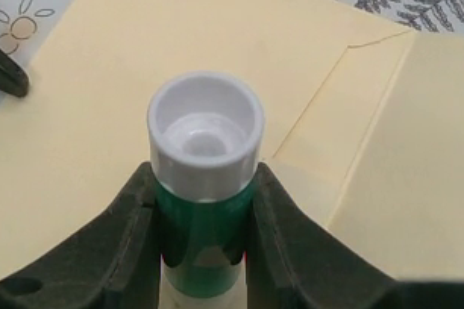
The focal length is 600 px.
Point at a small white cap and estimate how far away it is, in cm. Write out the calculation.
Position in the image: (205, 115)
Endpoints: (205, 71), (205, 200)
Apparent size = 200 − 71 = 129 px
Real size ≈ 2.2 cm
Distance from the camera = focal length × real size ÷ apparent size = 600 × 2.2 ÷ 129 = 10.2 cm
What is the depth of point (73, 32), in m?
0.20
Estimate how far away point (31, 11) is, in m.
0.21
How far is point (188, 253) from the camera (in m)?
0.12
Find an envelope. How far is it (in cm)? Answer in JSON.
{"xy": [367, 97], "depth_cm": 18.2}
